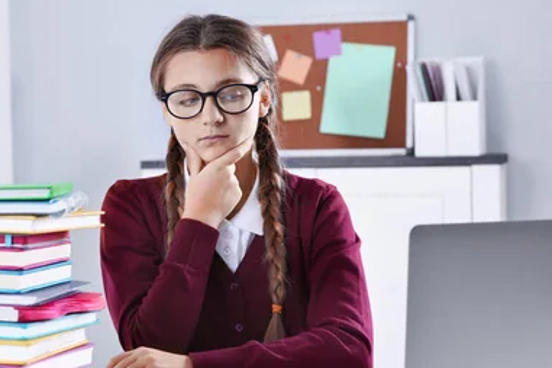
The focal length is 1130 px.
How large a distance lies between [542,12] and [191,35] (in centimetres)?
231

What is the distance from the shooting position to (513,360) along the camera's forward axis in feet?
4.06

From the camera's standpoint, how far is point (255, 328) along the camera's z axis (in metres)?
1.89

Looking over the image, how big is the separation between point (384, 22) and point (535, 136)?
65cm

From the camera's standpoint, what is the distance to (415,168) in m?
3.57

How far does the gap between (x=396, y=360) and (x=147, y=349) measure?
2184mm

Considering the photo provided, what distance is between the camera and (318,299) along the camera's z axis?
1812 mm

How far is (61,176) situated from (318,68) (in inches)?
41.4

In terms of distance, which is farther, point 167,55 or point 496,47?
point 496,47

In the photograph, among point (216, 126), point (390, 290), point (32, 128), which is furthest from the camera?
point (32, 128)

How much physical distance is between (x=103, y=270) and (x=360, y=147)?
2159 millimetres

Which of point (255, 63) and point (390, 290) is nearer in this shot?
point (255, 63)

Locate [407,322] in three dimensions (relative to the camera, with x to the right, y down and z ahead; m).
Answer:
(0.14, 0.14, 1.19)

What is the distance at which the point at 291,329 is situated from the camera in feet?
6.25

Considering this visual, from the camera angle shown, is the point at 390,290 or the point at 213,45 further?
the point at 390,290

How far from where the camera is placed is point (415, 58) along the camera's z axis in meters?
3.95

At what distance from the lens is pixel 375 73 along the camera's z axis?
3957 mm

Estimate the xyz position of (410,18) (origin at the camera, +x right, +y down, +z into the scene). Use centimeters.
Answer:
(47, -58, 395)

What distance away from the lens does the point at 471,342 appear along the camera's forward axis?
121 cm

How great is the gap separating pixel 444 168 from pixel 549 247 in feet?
7.67

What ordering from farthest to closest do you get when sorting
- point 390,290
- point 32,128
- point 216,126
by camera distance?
1. point 32,128
2. point 390,290
3. point 216,126

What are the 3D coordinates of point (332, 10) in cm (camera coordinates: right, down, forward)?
(20, -62, 404)

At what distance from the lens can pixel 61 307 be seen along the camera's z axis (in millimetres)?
1311
